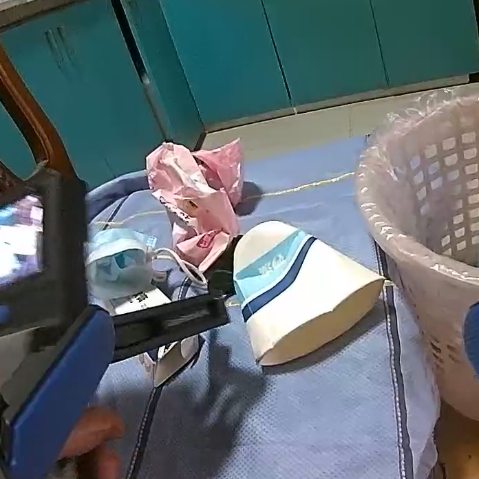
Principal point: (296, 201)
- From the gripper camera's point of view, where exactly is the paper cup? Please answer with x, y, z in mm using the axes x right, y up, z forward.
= (8, -65, 260)
